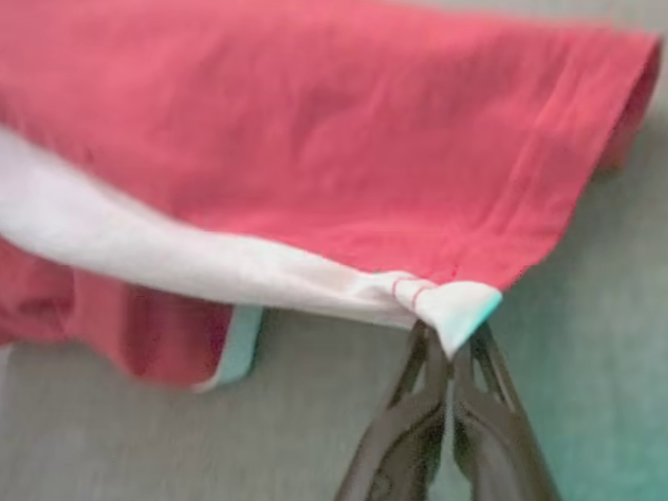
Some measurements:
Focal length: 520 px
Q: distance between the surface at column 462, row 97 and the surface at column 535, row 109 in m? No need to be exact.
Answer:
0.02 m
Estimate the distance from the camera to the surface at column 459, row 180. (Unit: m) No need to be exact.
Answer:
0.14 m
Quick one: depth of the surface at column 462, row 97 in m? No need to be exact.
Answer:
0.14 m
